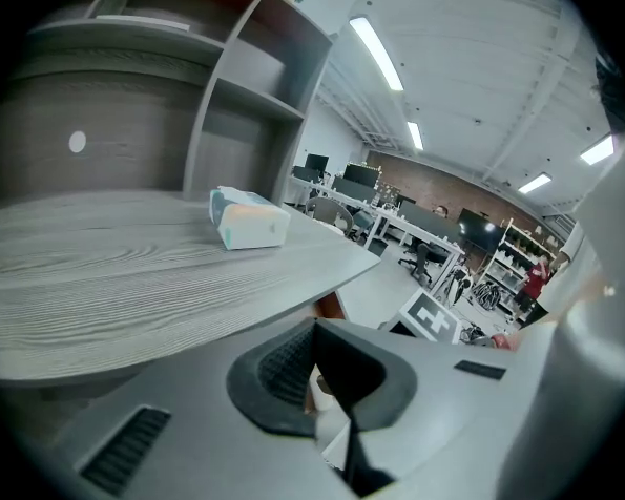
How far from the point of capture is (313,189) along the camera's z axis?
11.233 feet

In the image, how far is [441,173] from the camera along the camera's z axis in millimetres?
3400

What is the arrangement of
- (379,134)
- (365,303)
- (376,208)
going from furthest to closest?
(379,134)
(376,208)
(365,303)

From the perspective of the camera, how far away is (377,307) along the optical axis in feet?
4.713

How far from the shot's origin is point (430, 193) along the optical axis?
3.719 m

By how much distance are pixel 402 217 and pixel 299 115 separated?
6.492ft

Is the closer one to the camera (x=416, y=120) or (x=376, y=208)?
(x=376, y=208)

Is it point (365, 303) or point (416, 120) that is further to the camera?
point (416, 120)

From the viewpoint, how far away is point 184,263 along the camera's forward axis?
133mm

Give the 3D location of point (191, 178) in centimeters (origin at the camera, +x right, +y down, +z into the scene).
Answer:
(-25.2, -14.8, 26.2)

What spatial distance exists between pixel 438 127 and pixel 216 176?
156.33 inches

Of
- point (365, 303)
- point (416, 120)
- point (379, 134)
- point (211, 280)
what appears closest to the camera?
point (211, 280)

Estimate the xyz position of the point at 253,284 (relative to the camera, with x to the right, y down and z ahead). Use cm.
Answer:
(-5.7, 3.4, 14.8)

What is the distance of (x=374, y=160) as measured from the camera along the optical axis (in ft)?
14.730

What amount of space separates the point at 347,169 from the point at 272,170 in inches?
92.09

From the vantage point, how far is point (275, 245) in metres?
0.225

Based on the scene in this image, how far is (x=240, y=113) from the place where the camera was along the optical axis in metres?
0.328

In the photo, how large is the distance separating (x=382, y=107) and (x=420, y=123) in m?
0.861

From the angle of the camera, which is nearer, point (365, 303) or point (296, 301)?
point (296, 301)

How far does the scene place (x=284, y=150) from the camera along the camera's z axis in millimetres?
411

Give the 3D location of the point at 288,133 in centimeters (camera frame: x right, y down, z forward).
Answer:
(-6.9, -33.7, 39.1)

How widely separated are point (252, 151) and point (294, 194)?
3.425 metres

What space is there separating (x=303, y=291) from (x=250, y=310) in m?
0.060
